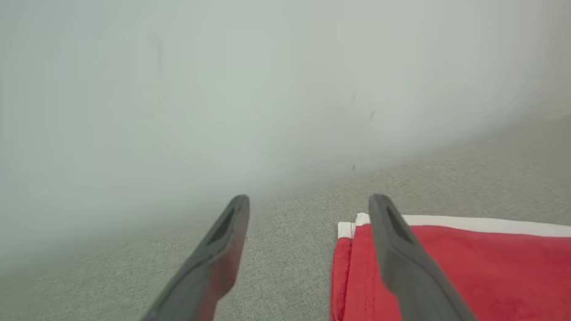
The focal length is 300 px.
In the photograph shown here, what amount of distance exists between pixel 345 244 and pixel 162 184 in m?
0.290

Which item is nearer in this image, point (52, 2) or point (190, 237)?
point (190, 237)

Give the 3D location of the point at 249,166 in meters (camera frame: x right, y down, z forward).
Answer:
(-0.054, 0.010, 0.451)

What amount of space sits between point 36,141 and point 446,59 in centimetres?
56.3

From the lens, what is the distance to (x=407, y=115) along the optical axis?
492 millimetres

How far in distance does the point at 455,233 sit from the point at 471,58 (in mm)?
364

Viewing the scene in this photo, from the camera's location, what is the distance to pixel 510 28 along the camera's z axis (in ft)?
1.541

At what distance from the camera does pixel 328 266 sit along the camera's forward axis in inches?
8.88

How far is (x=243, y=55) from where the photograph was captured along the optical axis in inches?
14.93

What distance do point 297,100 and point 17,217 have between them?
0.397 meters

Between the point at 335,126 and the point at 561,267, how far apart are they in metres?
0.325

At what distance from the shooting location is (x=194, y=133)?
0.405m

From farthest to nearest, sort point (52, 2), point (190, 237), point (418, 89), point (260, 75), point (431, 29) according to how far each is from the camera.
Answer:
1. point (418, 89)
2. point (431, 29)
3. point (260, 75)
4. point (52, 2)
5. point (190, 237)

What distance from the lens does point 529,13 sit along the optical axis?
18.39 inches

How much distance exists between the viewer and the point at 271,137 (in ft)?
1.443

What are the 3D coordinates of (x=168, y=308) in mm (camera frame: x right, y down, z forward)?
(-27, 33, 65)

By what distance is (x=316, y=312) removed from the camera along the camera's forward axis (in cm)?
19.2

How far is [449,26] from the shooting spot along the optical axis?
439 millimetres

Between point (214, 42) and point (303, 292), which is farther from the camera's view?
point (214, 42)

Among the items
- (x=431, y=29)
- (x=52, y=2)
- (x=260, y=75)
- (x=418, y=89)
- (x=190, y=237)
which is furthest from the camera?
(x=418, y=89)

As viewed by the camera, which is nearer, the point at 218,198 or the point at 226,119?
the point at 226,119

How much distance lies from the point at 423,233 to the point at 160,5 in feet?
1.132

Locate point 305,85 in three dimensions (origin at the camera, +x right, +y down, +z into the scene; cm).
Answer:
(2.7, -10.1, 41.9)
